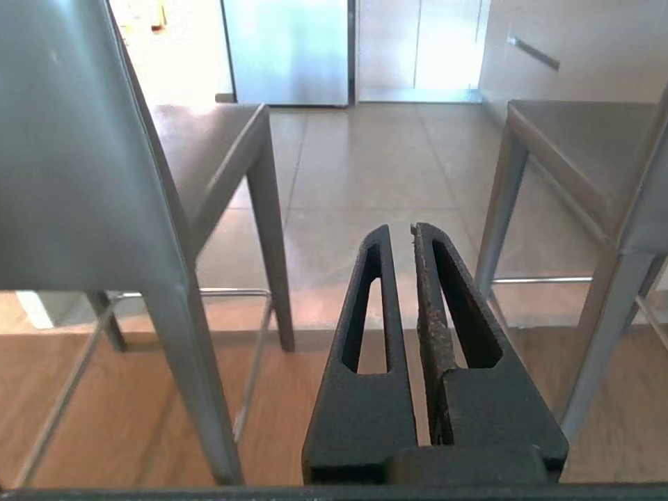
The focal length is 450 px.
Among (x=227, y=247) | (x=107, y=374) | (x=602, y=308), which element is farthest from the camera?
(x=227, y=247)

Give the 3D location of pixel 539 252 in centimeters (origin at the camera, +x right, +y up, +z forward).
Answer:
(63.1, -0.9, 131.7)

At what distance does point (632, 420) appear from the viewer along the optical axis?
2.772 ft

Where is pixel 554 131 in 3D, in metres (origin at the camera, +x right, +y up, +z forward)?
(0.319, 0.172, 0.619)

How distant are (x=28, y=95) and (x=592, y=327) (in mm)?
580

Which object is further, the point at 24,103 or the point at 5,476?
the point at 5,476

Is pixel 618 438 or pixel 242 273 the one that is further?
pixel 242 273

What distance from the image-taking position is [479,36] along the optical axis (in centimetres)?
232.3

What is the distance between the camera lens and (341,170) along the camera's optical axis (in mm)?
1797

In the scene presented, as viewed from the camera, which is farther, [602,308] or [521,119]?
[521,119]

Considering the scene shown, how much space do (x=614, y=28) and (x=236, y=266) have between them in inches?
50.66

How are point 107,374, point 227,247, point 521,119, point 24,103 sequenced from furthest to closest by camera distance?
1. point 227,247
2. point 107,374
3. point 521,119
4. point 24,103

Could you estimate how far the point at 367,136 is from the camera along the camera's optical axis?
6.795 feet

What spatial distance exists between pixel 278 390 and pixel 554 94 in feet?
4.69

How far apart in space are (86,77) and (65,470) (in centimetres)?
83.3

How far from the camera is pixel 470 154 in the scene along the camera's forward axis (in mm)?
1925

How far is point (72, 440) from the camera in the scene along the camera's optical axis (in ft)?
2.89

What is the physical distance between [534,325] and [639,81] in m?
0.72

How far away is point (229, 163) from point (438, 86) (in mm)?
2228

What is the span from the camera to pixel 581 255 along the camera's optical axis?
51.24 inches

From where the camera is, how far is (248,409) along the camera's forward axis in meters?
0.92

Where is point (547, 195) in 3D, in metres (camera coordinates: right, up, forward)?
(0.796, 0.205, 1.601)

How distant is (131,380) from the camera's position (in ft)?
3.22
